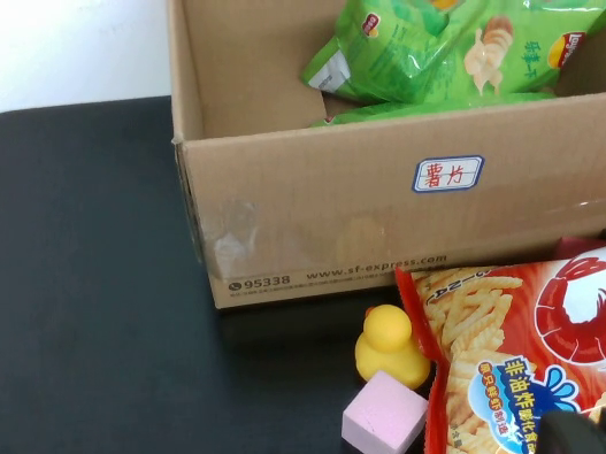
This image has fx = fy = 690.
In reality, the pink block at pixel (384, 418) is 1.6 in wide.
